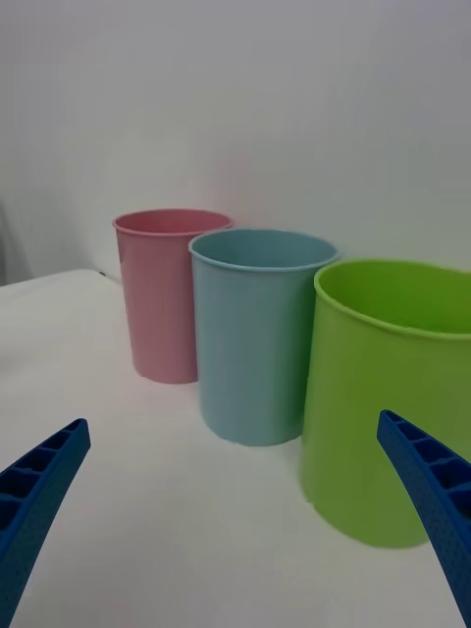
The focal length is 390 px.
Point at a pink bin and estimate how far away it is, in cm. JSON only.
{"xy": [154, 256], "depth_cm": 47.7}
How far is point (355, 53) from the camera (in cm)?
39.2
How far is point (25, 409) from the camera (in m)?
0.503
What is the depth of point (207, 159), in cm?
58.8
